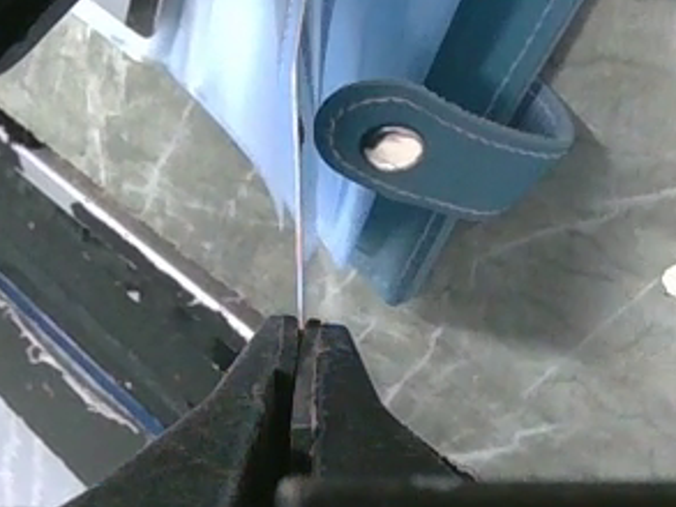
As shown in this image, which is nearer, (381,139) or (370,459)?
(370,459)

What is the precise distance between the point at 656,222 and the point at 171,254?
14.6 cm

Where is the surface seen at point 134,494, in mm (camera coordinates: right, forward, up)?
(-17, 83, -20)

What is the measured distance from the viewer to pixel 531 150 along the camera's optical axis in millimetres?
158

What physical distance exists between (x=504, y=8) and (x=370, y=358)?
96mm

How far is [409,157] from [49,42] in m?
0.163

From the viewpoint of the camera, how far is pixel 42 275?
331 mm

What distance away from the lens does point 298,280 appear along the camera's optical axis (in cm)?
22.4

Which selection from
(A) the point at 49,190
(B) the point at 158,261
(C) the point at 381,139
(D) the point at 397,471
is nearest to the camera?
(D) the point at 397,471

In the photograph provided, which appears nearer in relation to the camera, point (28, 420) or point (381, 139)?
point (381, 139)

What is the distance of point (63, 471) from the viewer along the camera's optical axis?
368mm

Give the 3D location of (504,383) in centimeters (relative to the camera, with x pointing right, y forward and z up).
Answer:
(3.4, 20.4, -2.6)

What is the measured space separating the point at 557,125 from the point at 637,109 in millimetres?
13

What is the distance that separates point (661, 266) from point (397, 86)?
57mm

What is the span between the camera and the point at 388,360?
22.6cm

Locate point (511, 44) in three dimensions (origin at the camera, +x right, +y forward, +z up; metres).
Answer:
(0.028, 0.162, 0.034)

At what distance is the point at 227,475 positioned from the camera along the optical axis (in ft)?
0.284

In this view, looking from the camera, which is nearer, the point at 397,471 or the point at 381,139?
the point at 397,471

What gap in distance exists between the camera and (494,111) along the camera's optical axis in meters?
0.169

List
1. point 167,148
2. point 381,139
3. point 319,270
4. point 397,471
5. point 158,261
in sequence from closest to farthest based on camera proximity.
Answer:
1. point 397,471
2. point 381,139
3. point 319,270
4. point 167,148
5. point 158,261

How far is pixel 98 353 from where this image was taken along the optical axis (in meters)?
0.321

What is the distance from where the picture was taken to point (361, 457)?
0.090m

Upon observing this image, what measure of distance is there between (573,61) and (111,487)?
0.113 m
